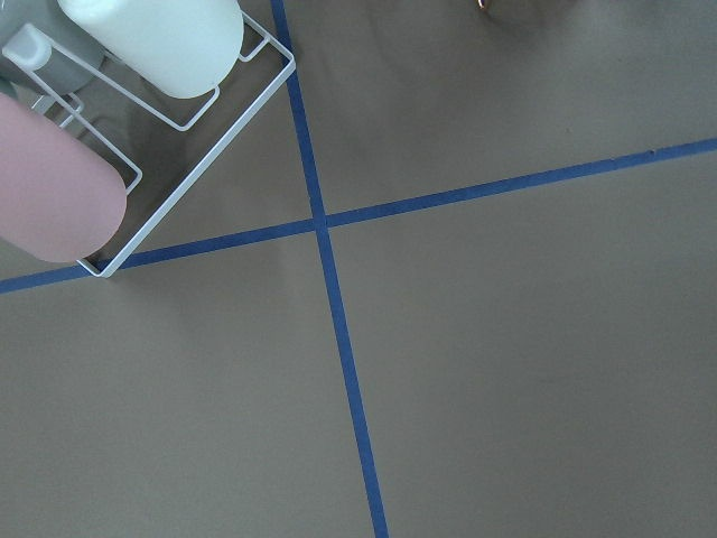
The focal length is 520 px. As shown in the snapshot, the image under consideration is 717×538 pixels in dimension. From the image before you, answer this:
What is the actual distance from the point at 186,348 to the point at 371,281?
15.2 cm

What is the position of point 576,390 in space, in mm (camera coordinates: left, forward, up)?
(-166, 397, -90)

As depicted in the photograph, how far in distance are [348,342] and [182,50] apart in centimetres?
22.9

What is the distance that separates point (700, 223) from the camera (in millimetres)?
405

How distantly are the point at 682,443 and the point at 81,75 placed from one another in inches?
19.64

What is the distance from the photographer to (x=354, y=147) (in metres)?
0.41

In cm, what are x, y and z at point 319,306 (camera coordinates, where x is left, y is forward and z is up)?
(3.1, 40.6, -2.7)

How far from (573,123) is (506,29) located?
0.305ft

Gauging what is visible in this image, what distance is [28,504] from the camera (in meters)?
0.40

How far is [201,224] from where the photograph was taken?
1.352 feet

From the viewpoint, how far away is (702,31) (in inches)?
16.40

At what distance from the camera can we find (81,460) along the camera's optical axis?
1.311 ft

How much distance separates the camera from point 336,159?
0.41 m

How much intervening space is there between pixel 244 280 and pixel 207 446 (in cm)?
13.0

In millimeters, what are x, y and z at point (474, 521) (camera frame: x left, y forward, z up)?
(-87, 391, -188)

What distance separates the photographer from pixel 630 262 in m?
0.40

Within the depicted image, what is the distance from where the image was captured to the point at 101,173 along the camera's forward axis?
0.33 metres

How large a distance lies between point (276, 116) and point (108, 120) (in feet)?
0.44
